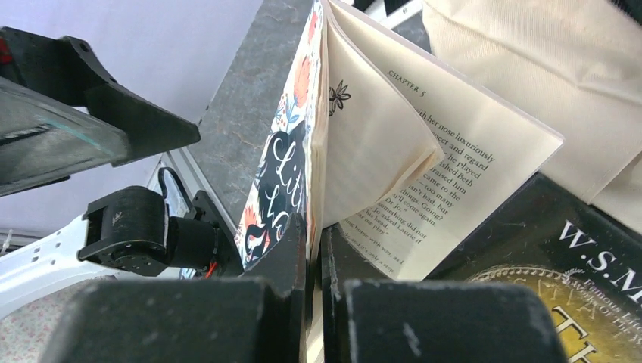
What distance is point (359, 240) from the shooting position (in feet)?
0.485

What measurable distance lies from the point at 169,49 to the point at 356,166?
1.842 ft

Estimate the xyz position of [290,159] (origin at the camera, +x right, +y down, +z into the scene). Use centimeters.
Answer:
(-1.6, -1.2, 18.0)

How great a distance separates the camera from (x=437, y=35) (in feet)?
0.830

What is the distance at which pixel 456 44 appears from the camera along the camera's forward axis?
0.798 ft

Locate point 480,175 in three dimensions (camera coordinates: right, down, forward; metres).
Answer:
(0.062, -0.003, 0.126)

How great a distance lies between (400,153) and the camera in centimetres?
12.7

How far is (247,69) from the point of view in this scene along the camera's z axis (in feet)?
1.687

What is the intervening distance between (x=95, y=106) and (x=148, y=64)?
14.58 inches

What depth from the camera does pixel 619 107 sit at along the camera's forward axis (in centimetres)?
17.4

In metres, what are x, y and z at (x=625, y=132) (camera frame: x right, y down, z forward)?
(0.158, -0.026, 0.168)

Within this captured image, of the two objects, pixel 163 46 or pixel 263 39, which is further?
pixel 163 46

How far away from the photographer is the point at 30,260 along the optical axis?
352 millimetres

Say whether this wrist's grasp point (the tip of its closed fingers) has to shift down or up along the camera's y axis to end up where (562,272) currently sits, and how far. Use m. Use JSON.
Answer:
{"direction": "down", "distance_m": 0.032}

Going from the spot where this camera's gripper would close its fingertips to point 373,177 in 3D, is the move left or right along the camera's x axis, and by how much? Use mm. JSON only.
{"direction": "right", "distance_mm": 23}

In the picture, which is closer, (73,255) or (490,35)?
(490,35)

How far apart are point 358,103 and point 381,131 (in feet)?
0.046

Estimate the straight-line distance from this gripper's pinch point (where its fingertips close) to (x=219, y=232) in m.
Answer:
0.309

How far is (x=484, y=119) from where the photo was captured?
12.0 cm

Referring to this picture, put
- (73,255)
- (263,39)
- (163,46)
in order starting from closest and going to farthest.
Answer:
(73,255), (263,39), (163,46)

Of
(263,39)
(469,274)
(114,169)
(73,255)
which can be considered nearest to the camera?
(469,274)

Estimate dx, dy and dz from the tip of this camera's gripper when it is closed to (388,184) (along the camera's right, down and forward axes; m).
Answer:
(0.029, -0.016, -0.019)

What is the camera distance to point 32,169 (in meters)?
0.155

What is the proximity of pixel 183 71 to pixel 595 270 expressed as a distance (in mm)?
630

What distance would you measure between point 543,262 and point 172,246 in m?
0.355

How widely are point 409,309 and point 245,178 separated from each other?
42.2cm

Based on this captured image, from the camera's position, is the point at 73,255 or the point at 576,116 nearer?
the point at 576,116
